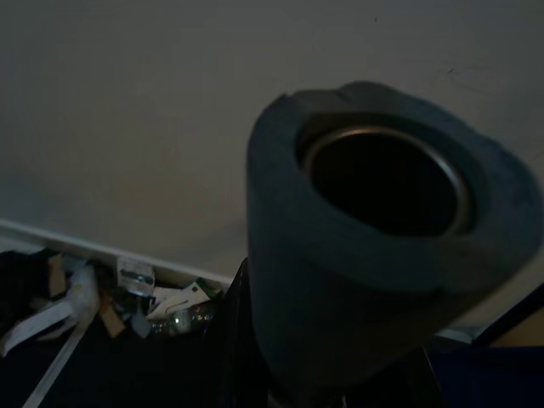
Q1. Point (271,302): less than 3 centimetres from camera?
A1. no

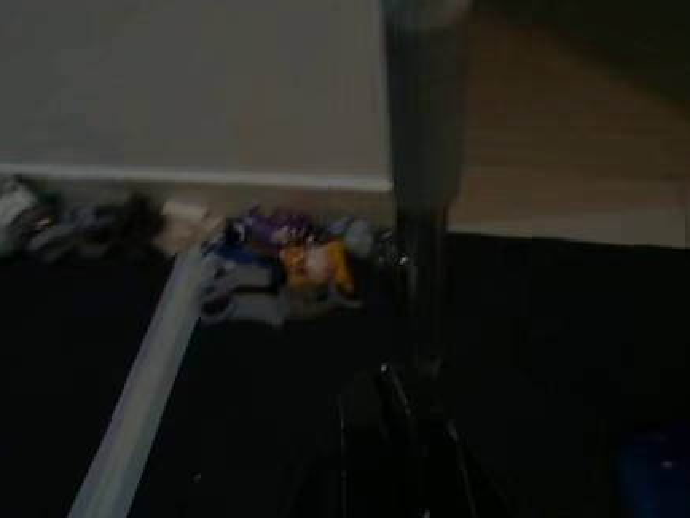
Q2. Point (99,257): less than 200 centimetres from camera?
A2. yes

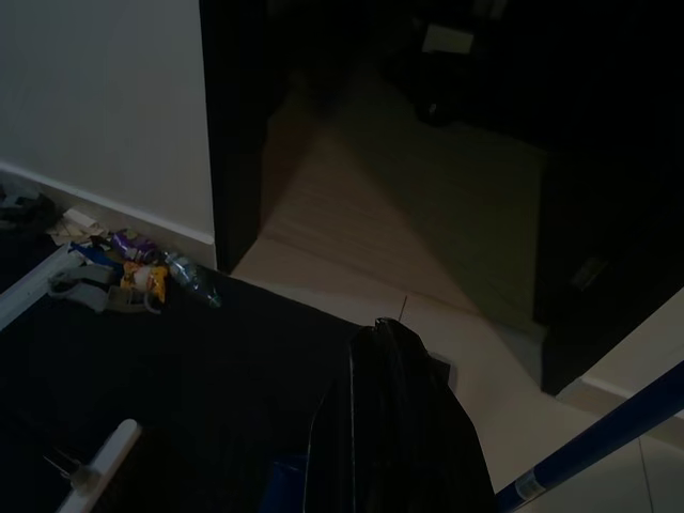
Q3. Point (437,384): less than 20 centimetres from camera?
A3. yes

